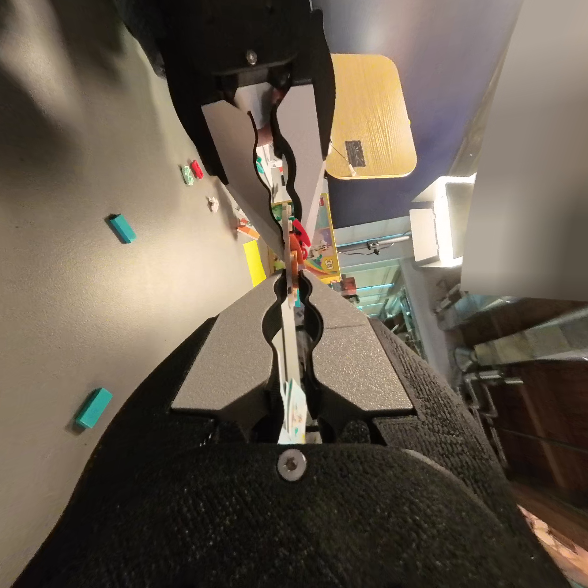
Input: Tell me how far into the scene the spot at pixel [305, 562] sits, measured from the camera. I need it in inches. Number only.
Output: 1.5
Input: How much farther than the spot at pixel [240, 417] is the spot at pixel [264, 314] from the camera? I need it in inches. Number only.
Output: 1.2
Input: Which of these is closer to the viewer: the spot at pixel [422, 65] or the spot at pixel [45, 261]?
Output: spot at pixel [45, 261]
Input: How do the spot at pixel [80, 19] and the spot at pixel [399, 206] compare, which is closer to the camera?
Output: spot at pixel [80, 19]
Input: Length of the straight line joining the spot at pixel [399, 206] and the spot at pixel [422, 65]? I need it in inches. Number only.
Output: 43.5
